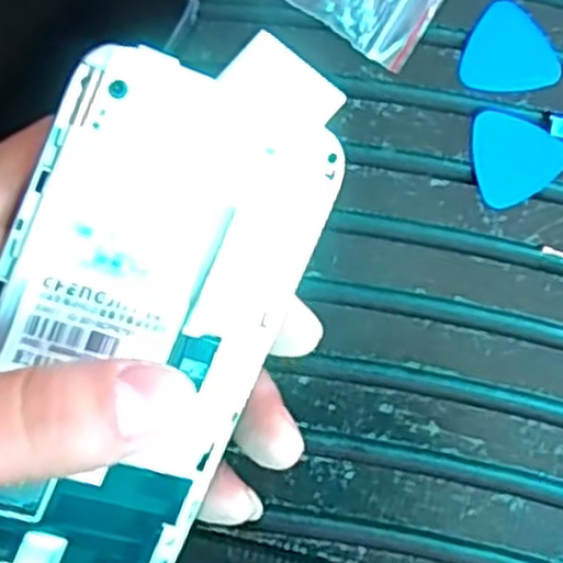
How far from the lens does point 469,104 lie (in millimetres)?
255

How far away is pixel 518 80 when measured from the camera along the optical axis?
25.4cm

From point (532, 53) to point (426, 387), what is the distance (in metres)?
0.110

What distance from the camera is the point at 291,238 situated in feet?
0.616

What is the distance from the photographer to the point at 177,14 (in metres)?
0.253

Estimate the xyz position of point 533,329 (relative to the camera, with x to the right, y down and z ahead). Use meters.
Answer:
(0.074, 0.014, 0.244)

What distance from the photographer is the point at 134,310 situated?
189 millimetres

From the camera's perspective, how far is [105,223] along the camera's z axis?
18.0 centimetres

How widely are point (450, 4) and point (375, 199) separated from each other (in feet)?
0.224

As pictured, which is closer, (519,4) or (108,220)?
(108,220)

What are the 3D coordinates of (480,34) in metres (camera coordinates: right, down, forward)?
(0.063, -0.078, 0.256)

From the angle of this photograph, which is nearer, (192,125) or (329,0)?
(192,125)

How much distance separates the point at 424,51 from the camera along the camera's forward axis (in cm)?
25.6

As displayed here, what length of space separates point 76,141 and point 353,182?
103 mm

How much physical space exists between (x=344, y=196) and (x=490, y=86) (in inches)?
2.32

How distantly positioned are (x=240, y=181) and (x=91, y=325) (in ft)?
0.150

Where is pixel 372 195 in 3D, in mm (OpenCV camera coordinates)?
(28, -26, 250)

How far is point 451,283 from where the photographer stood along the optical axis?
0.809 ft

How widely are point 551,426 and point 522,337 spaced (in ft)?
0.085

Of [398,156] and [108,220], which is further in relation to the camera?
[398,156]

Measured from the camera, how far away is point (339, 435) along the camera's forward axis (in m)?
0.242
